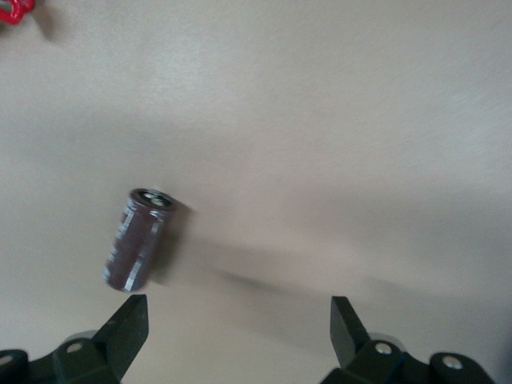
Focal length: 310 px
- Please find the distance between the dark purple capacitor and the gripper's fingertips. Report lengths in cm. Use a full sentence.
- Right now, the dark purple capacitor is 7.4 centimeters from the gripper tips.
